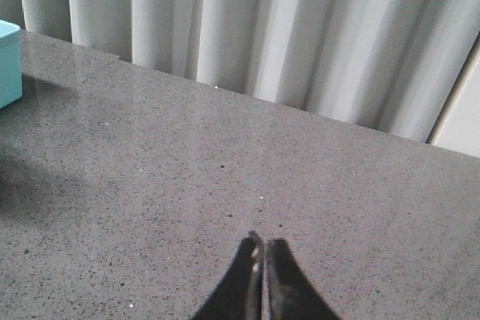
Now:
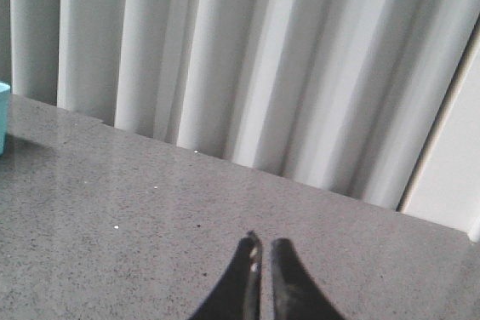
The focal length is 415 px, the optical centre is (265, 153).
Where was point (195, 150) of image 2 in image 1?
[215, 85]
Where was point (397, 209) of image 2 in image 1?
[427, 141]
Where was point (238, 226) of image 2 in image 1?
[262, 165]
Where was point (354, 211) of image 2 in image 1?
[381, 145]
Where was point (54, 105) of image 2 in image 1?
[69, 41]
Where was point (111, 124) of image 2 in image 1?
[128, 60]
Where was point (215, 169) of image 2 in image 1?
[237, 105]
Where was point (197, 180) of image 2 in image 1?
[218, 118]
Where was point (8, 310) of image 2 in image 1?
[42, 256]
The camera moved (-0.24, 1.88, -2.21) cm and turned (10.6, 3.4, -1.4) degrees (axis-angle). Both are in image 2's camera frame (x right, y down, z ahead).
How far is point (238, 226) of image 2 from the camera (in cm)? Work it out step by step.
Same point in image 1: (262, 165)
Lens distortion: small
With the camera's turn undone = (262, 165) rotated by (-10.6, -3.4, 1.4) degrees = (236, 243)
Disparity in y = 243 − 226 = 17 px
Pixels from centre = 243 − 153 = 90 px
Depth = (focal length × move down − pixels from centre × move ahead) ÷ disparity = (415 × 1.88 − 90 × (-2.21)) ÷ 17 = (780.2 − (-198.9)) ÷ 17 = 979.1 ÷ 17 = 57.6 cm
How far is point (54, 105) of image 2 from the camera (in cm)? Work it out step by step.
Same point in image 1: (69, 41)
Lens distortion: small
With the camera's turn undone = (69, 41) rotated by (-10.6, -3.4, 1.4) degrees = (47, 113)
Disparity in y = 113 − 105 = 8 px, too small to triangulate
Depth ≈ 81.2 cm
